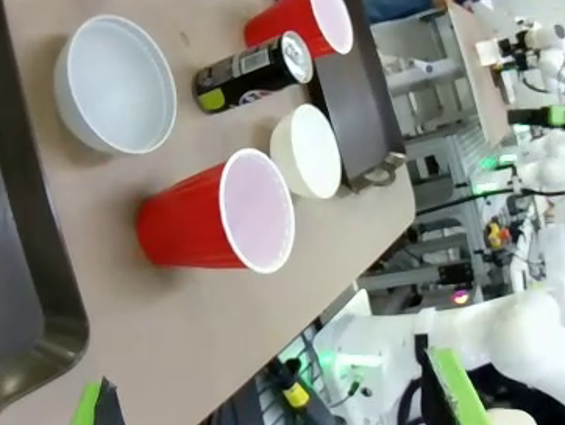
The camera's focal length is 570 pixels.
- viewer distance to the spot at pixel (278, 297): 64.2 centimeters
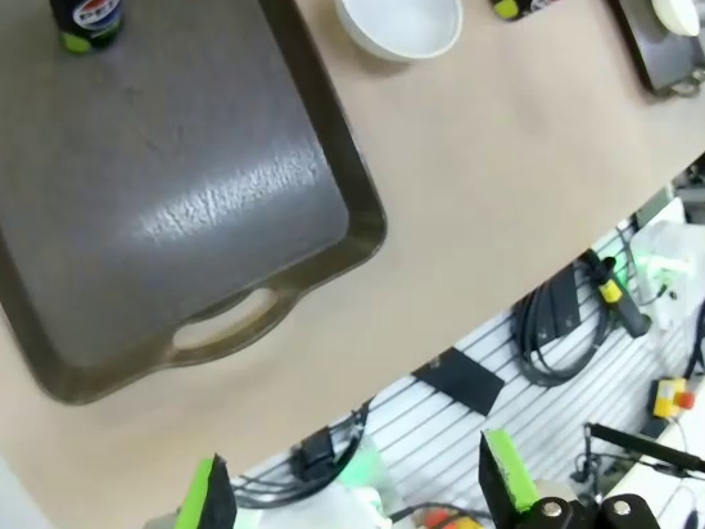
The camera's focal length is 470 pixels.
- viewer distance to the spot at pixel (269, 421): 36.0 centimeters
